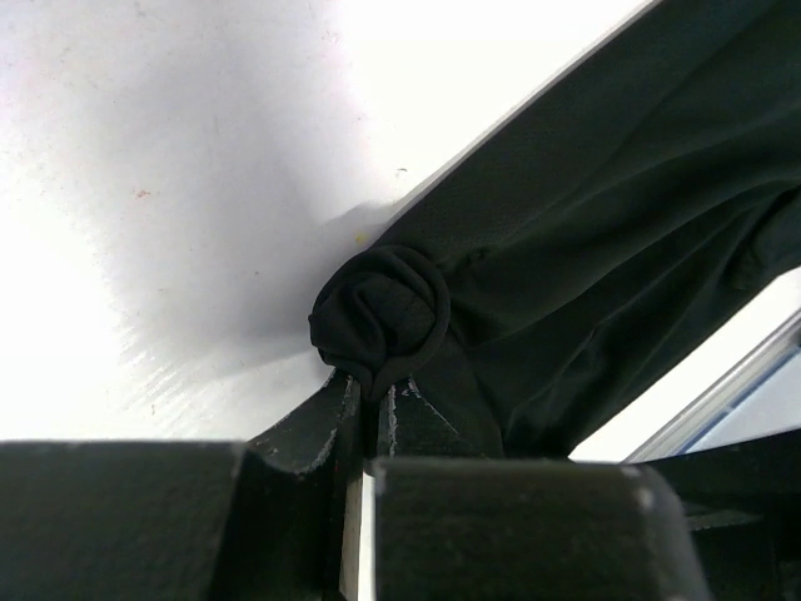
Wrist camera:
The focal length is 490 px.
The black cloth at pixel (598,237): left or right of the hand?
right
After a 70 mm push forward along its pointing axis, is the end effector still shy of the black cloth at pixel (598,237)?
no
